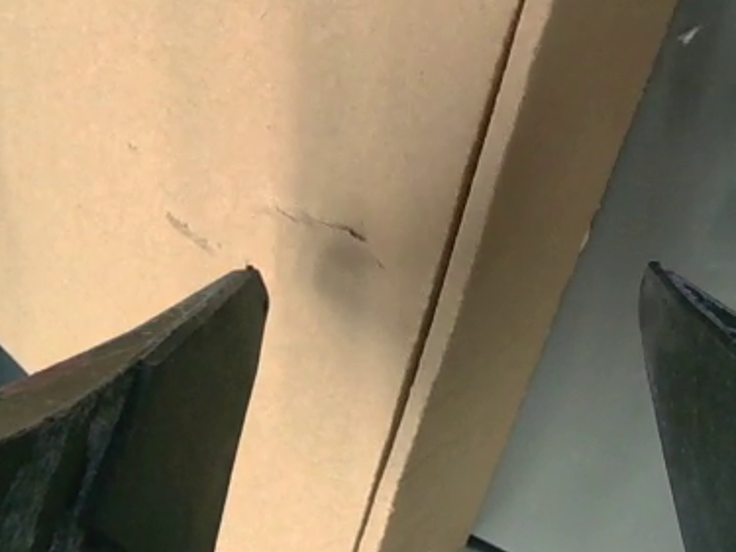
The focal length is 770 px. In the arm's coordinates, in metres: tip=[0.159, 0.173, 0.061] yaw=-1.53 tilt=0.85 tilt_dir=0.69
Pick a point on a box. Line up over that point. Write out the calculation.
Box: at (189, 34)
Going straight down, the gripper lands at: (451, 284)
Gap right in the picture ≈ -0.057 m
Gap up in the picture ≈ 0.046 m
Picture right, in the arm's axes = (cos(yaw), sin(yaw)) = (cos(-1.53), sin(-1.53)) = (0.041, -0.999)
Picture up, in the arm's axes = (-sin(yaw), cos(yaw)) = (0.999, 0.041)
Move = gap right × picture right + gap up × picture up = -0.057 × (0.041, -0.999) + 0.046 × (0.999, 0.041) = (0.044, 0.059) m
Target = tip + move = (0.159, 0.173) + (0.044, 0.059) = (0.203, 0.232) m
Length of the move = √(0.044² + 0.059²) = 0.074 m
Lined up to begin with (within 0.02 m)? 0.074 ≥ 0.02, so no
